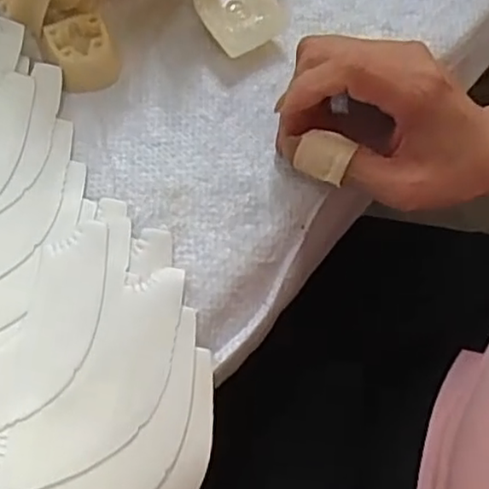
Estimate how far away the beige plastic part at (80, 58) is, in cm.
33.4
